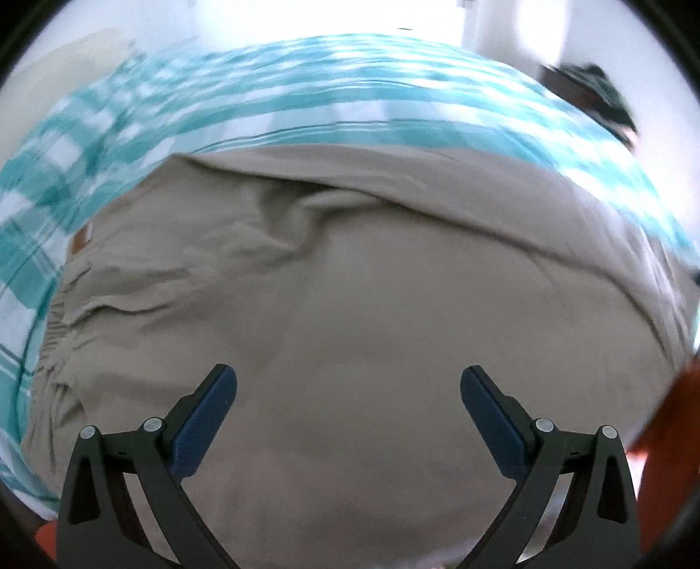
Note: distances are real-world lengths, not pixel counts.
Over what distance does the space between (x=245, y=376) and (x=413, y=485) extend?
4.28 inches

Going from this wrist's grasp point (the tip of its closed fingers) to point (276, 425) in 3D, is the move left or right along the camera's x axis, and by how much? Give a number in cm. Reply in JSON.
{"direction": "left", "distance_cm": 3.6}

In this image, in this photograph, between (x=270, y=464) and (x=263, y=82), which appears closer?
(x=270, y=464)

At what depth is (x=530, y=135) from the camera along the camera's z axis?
34.8 cm

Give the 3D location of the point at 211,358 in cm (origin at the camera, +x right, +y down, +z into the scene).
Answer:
(-8.2, 4.2, 14.7)

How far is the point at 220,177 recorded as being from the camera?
0.254 metres

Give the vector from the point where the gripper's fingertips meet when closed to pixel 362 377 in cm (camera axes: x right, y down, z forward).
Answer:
(0.9, 1.3, 1.3)

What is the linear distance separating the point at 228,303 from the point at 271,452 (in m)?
0.101

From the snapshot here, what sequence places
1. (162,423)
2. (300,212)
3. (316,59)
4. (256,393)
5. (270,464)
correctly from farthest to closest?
(316,59) > (300,212) > (256,393) > (270,464) > (162,423)

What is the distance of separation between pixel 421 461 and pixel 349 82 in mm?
593

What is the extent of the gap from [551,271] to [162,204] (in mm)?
393

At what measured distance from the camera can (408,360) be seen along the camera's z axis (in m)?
0.148

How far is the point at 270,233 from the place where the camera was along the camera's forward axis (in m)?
0.202

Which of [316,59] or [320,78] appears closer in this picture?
[320,78]

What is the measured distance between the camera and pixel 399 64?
53.1 cm

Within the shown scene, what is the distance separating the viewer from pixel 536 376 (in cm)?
13.2

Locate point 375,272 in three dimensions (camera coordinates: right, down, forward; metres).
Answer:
(0.020, -0.012, 0.186)

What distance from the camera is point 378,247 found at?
7.86 inches

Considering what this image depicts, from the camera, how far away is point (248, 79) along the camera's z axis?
506 millimetres

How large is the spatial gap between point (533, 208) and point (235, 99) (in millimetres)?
551

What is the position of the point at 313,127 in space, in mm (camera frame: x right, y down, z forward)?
(-46, -224, 324)

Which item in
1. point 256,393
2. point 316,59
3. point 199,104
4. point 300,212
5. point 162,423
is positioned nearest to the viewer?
point 162,423

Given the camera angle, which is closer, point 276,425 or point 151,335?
point 276,425

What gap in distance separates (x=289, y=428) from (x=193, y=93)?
788 mm

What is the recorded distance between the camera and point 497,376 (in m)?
0.137

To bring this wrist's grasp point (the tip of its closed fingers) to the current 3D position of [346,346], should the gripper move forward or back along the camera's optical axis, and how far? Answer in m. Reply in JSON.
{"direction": "forward", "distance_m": 0.024}

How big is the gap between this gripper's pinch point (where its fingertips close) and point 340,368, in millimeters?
19
